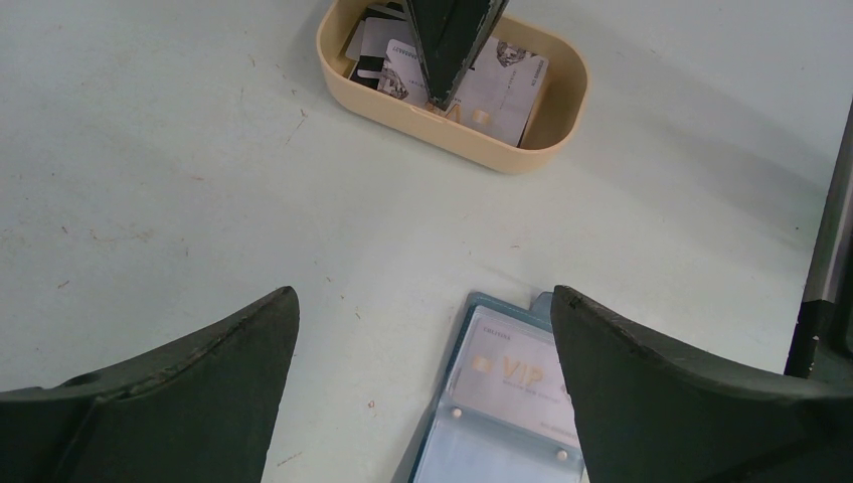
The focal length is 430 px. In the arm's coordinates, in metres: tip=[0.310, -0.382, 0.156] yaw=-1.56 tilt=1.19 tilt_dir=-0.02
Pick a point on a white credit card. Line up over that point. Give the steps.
White credit card: at (507, 384)
Going straight down, the gripper lands at: (408, 335)
Error right in the picture ≈ 0.062 m
Error up in the picture ≈ -0.032 m
Picture right, in the arm's axes = (cos(yaw), sin(yaw)) = (cos(-1.56), sin(-1.56)) = (0.011, -1.000)
Picture up, in the arm's axes = (-sin(yaw), cos(yaw)) = (1.000, 0.011)
Move = error right × picture right + error up × picture up = 0.062 × (0.011, -1.000) + (-0.032) × (1.000, 0.011) = (-0.031, -0.062) m
Target = tip + move = (0.310, -0.382) + (-0.031, -0.062) = (0.279, -0.444) m
Distance to move = √((-0.031)² + (-0.062)²) = 0.069 m
Lined up to begin with (within 0.02 m)? 0.069 ≥ 0.02, so no
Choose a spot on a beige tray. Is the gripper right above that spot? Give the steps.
Beige tray: at (558, 108)
Going straight down, the gripper lands at: (408, 335)
Error right in the picture ≈ 0.109 m
Error up in the picture ≈ 0.162 m
Picture right, in the arm's axes = (cos(yaw), sin(yaw)) = (cos(-1.56), sin(-1.56)) = (0.011, -1.000)
Picture up, in the arm's axes = (-sin(yaw), cos(yaw)) = (1.000, 0.011)
Move = error right × picture right + error up × picture up = 0.109 × (0.011, -1.000) + 0.162 × (1.000, 0.011) = (0.163, -0.107) m
Target = tip + move = (0.310, -0.382) + (0.163, -0.107) = (0.473, -0.489) m
Distance to move = √(0.163² + (-0.107)²) = 0.195 m
Lined up (within 0.02 m)? 0.195 ≥ 0.02, so no
